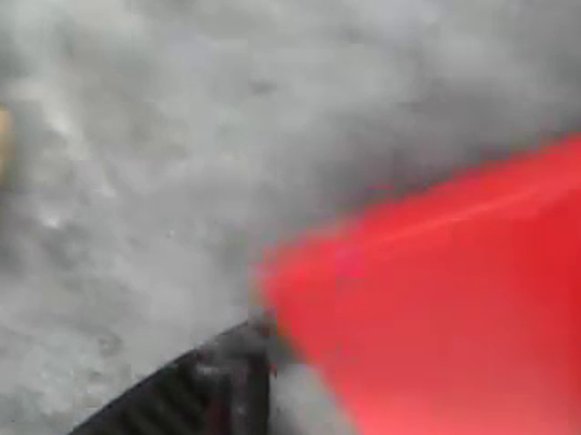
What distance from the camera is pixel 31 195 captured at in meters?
0.115

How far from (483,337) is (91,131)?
0.060 m

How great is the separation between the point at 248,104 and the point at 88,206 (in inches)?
1.12

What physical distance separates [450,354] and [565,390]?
17mm

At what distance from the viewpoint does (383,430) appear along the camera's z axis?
0.125 m

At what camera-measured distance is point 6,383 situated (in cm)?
13.5

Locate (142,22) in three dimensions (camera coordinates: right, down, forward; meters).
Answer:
(-0.018, -0.024, 0.103)

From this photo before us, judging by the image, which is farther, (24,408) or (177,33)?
(24,408)

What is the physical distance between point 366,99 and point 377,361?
0.122 ft

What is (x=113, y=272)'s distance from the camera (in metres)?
0.123

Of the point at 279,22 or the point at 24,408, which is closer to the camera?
the point at 279,22

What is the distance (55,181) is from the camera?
4.55 inches

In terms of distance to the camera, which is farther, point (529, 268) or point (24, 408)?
point (24, 408)

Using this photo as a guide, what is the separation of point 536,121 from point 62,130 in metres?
0.062

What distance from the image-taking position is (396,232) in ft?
0.345

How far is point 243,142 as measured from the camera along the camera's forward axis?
111 millimetres

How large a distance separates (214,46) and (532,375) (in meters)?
0.062

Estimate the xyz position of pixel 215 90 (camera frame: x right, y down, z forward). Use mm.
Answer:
(-10, -17, 107)

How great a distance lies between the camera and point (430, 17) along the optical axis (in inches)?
3.89

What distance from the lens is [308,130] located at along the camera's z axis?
0.109 metres

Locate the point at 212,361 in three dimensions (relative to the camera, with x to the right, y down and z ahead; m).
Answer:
(-0.011, 0.020, 0.115)
